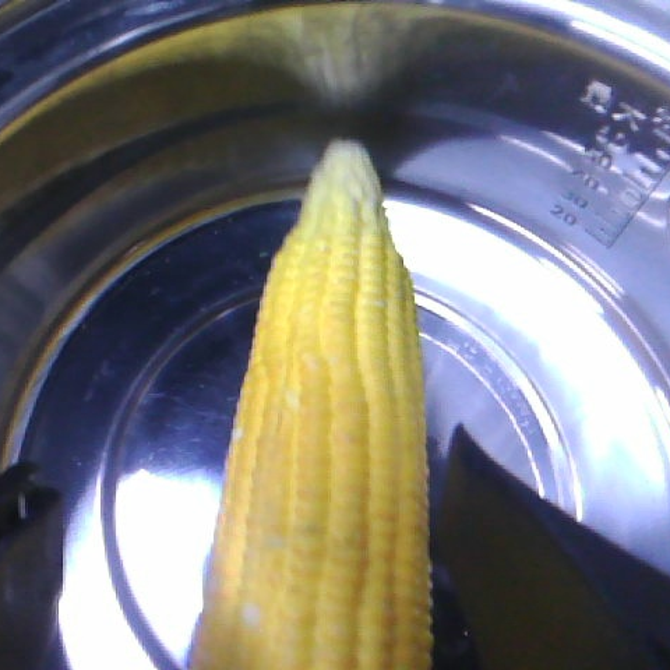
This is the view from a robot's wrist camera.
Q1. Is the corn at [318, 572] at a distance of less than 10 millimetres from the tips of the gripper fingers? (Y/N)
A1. N.

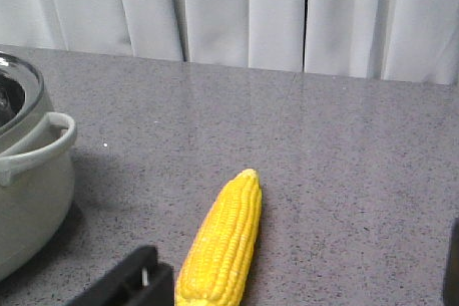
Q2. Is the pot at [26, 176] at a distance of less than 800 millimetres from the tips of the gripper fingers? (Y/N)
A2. Y.

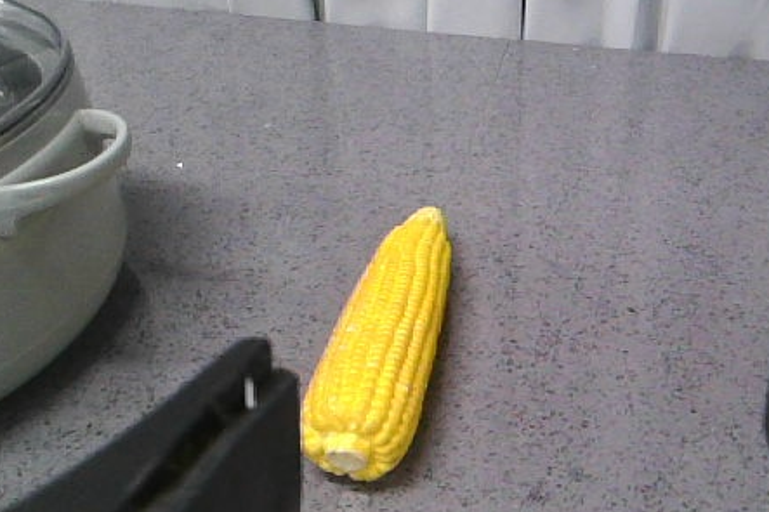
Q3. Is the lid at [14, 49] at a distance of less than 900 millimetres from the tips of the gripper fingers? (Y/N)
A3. Y.

